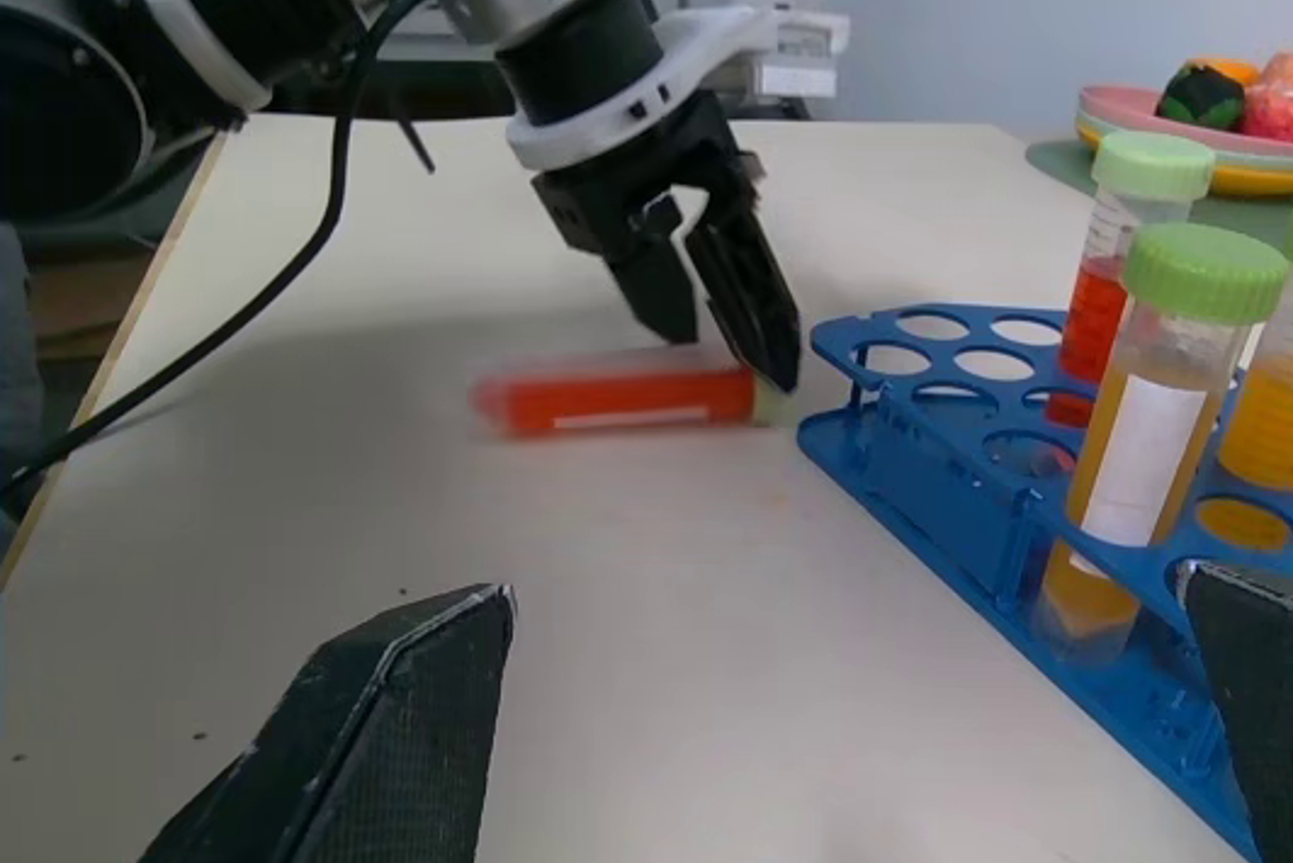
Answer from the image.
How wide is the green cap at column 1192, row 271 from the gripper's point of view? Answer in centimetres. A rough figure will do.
Approx. 3 centimetres.
